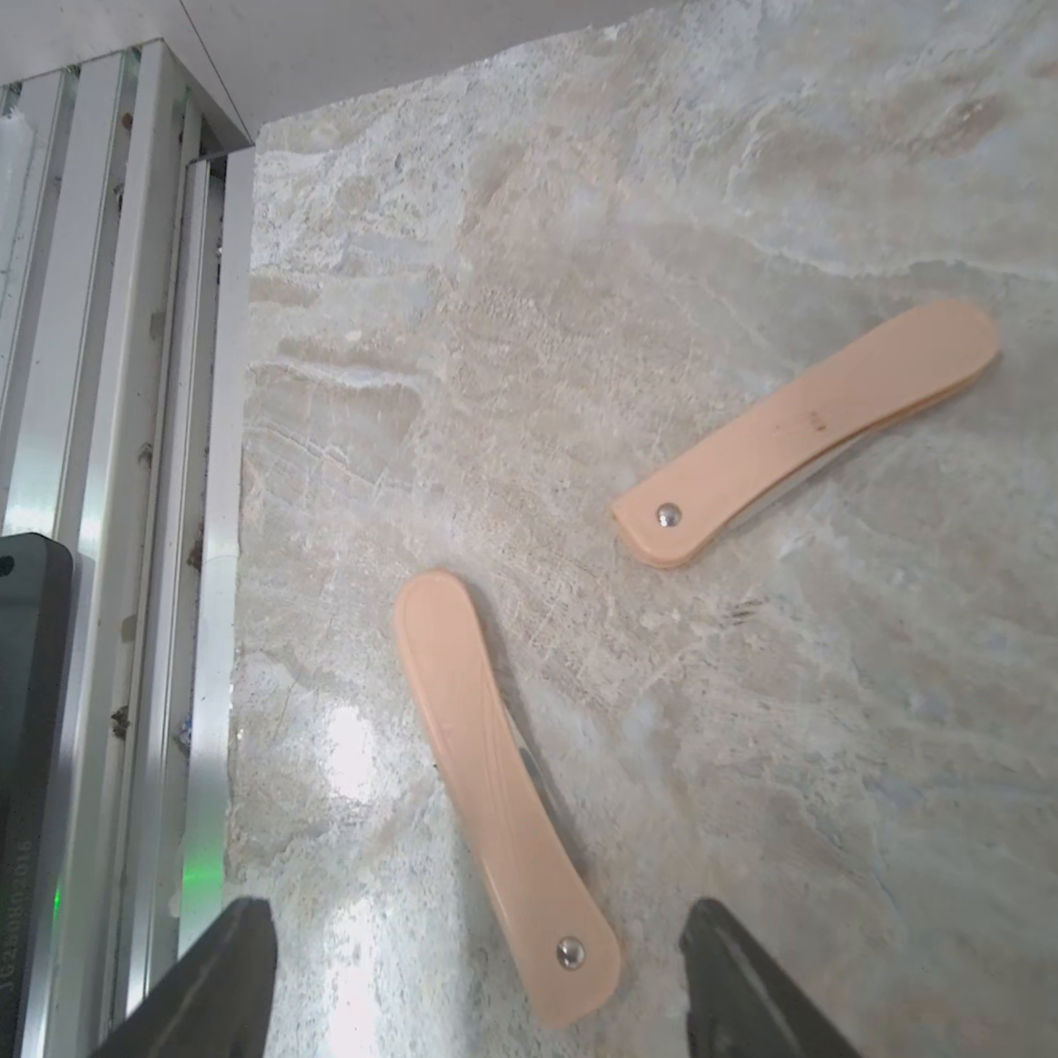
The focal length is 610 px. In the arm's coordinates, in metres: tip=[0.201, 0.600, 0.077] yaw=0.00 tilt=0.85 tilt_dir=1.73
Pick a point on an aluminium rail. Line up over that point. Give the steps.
Aluminium rail: at (153, 471)
Spot straight below the gripper: (512, 890)
Error right in the image ≈ -0.124 m
Error up in the image ≈ 0.119 m
Image right, in the arm's axes = (cos(yaw), sin(yaw)) = (cos(0.00), sin(0.00)) = (1.000, 0.000)
Image up, in the arm's axes = (-sin(yaw), cos(yaw)) = (0.000, 1.000)
Move = error right × image right + error up × image up = -0.124 × (1.000, 0.000) + 0.119 × (0.000, 1.000) = (-0.124, 0.119) m
Goal = tip + move = (0.201, 0.600) + (-0.124, 0.119) = (0.077, 0.719) m
Length of the move = √((-0.124)² + 0.119²) = 0.172 m
Lined up already (within 0.02 m)? 0.172 ≥ 0.02, so no
